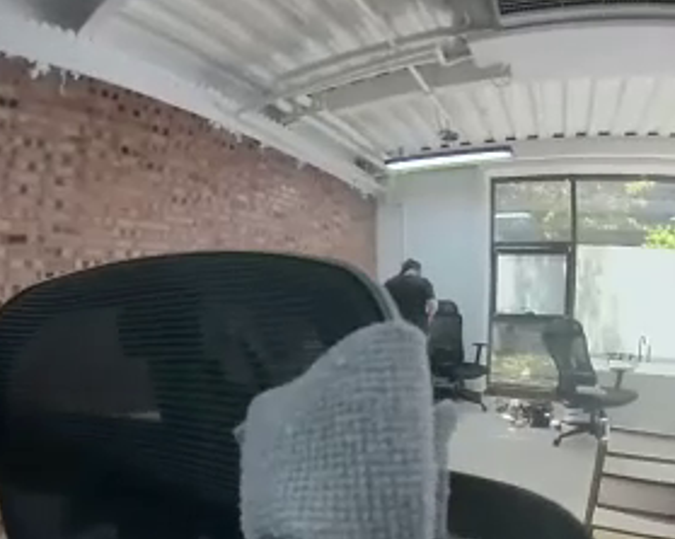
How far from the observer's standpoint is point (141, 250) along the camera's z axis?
205.1cm

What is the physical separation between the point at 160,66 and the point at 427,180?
2.974 metres

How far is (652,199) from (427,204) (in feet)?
8.006

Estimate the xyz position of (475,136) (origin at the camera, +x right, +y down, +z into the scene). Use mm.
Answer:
(1355, -1402, 3563)

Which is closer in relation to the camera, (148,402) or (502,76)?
(148,402)

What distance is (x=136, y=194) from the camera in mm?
2042

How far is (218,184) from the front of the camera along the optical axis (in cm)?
256.0

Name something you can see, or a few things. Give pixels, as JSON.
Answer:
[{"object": "cloth", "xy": [339, 450]}]

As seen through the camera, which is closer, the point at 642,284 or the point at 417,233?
the point at 642,284

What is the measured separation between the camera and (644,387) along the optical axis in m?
2.358

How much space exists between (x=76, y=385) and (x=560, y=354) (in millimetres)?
3357

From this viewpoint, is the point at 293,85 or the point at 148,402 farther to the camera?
the point at 293,85

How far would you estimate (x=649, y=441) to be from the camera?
0.927 meters

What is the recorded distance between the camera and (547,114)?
2872 mm

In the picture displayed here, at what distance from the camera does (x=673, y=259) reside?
9.135ft

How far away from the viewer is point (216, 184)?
8.339 ft

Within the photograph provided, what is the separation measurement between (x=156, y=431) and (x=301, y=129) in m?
3.375

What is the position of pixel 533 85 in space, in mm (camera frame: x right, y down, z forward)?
(1413, -1463, 2482)
